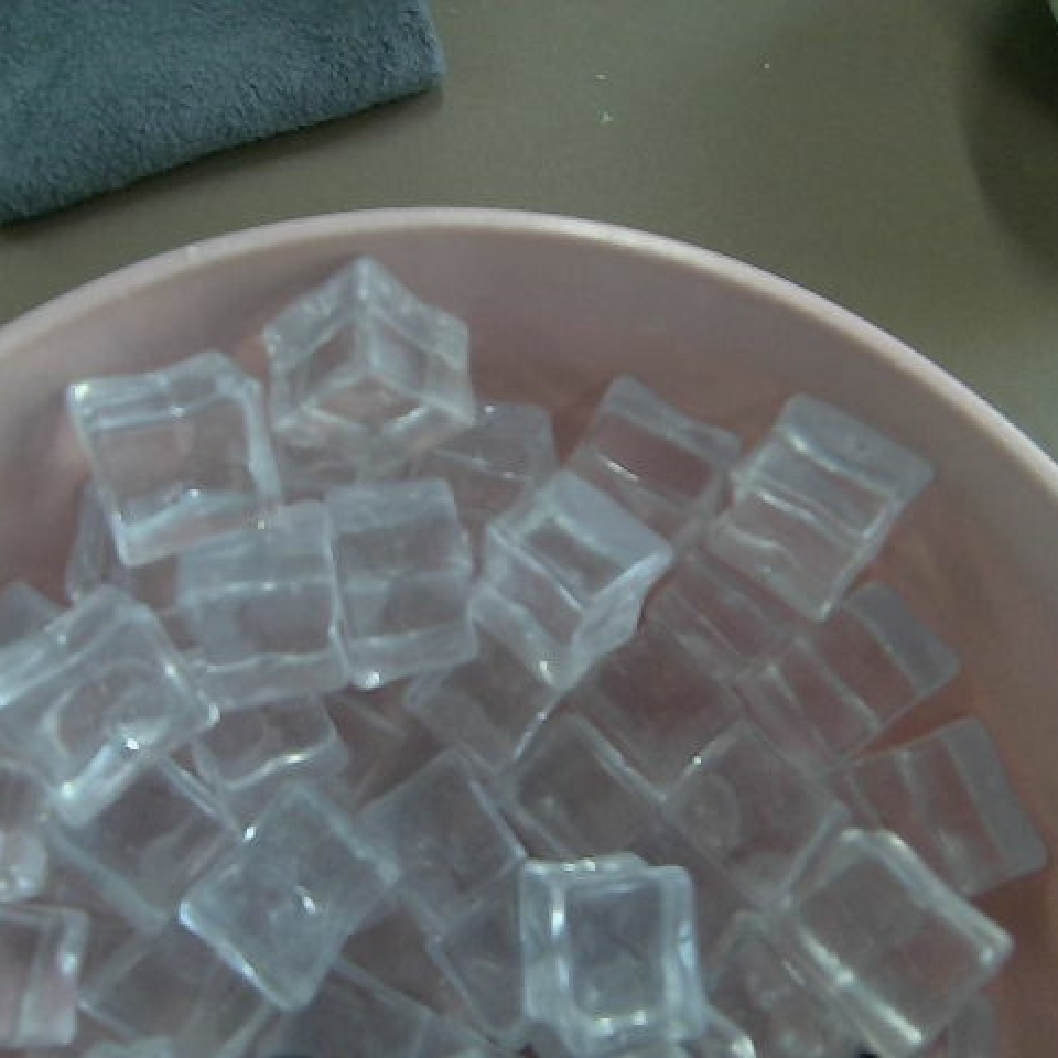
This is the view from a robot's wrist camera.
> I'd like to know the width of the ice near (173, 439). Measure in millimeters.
It's about 25 millimeters across.
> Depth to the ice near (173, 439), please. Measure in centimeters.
Roughly 15 centimeters from the viewpoint.
